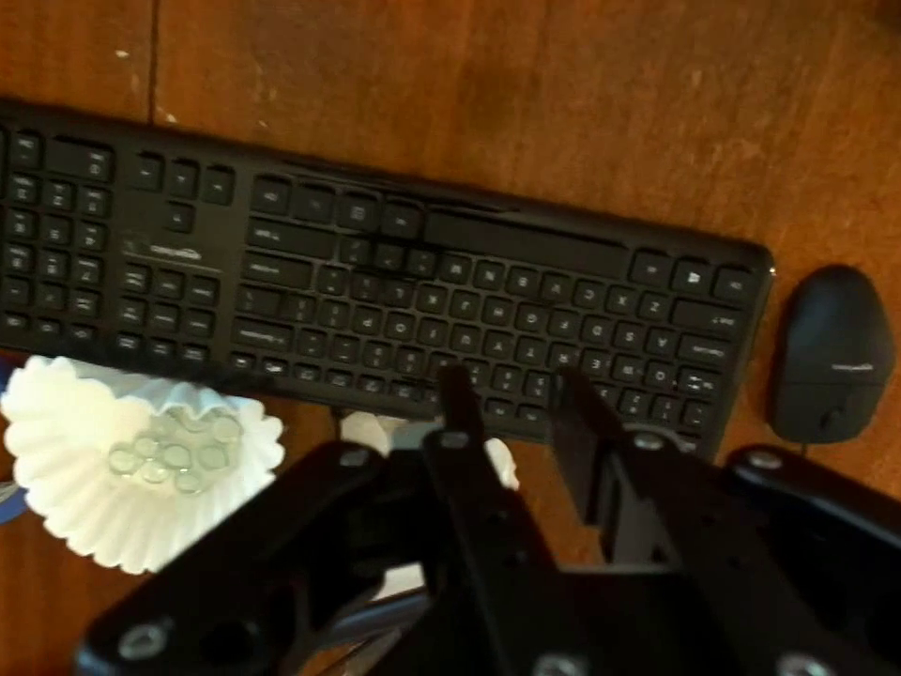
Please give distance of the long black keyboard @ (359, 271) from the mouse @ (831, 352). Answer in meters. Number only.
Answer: 0.26
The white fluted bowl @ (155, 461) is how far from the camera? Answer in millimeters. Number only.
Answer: 435
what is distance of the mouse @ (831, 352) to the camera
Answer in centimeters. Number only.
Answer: 38
